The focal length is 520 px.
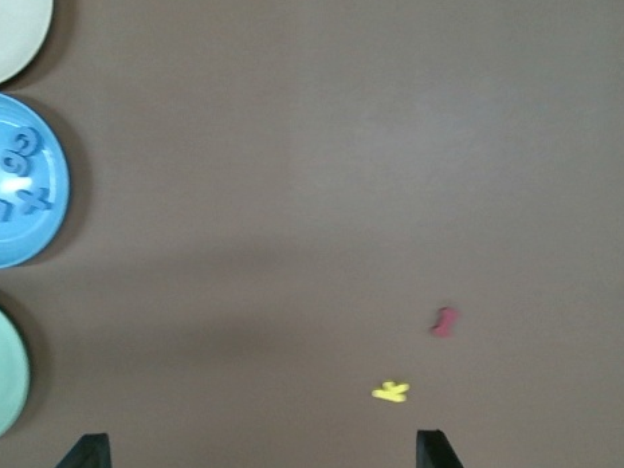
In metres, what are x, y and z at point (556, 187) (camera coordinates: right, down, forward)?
(0.264, -0.051, 0.567)

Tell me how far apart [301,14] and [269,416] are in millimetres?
454

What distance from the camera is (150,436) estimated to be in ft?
2.004

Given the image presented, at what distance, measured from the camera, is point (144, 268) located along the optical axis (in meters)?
0.593

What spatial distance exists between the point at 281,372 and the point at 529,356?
28.2cm

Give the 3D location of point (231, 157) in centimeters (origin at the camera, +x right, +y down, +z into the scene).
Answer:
(-9.0, -8.5, 57.9)

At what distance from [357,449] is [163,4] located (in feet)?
1.802

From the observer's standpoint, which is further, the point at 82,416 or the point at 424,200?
the point at 82,416

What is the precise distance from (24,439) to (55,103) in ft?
1.334

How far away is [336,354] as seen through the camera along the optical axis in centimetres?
59.2

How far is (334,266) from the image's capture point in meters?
0.584

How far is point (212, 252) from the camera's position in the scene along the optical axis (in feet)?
1.930

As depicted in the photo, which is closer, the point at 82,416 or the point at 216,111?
the point at 216,111

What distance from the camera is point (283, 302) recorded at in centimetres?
59.0

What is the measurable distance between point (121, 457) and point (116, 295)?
201 millimetres

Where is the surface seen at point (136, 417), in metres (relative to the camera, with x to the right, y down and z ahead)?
(-0.211, 0.221, 0.610)

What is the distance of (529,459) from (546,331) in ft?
0.499

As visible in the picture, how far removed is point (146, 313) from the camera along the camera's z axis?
598mm

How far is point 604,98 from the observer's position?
55.8 centimetres

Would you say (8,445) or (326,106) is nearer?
(326,106)

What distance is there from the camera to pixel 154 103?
1.893 feet
